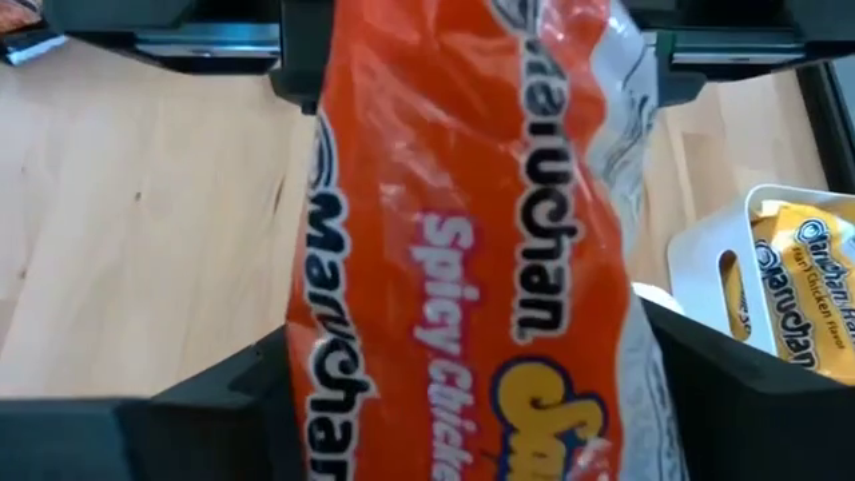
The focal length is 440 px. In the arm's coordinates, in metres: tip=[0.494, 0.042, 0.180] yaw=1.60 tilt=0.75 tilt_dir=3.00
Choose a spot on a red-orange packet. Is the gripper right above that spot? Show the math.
Red-orange packet: at (466, 241)
Where the gripper would land: (466, 311)
Offset right in the image ≈ -0.013 m
Offset up in the image ≈ -0.001 m
Image right, in the arm's axes = (cos(yaw), sin(yaw)) = (cos(1.60), sin(1.60)) = (-0.029, 1.000)
Image up, in the arm's axes = (-sin(yaw), cos(yaw)) = (-1.000, -0.029)
Move = offset right × image right + offset up × image up = -0.013 × (-0.029, 1.000) + (-0.001) × (-1.000, -0.029) = (0.001, -0.013) m
New position = tip + move = (0.494, 0.042) + (0.001, -0.013) = (0.495, 0.029) m
Length of the move = √(0.001² + (-0.013)²) = 0.013 m
Lined up (within 0.02 m)? 0.013 < 0.02, so yes
